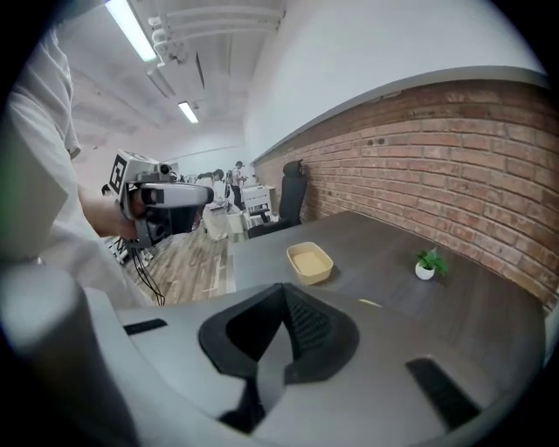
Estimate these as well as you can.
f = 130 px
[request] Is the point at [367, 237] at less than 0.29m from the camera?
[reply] no
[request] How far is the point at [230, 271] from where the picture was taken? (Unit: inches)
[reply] approx. 59.1in
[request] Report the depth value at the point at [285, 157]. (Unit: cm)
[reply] approx. 176.9cm
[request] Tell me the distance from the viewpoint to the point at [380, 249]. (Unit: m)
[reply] approx. 0.455m
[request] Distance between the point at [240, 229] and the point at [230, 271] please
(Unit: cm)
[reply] approx. 114.7cm
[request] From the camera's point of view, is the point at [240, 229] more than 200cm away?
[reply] yes
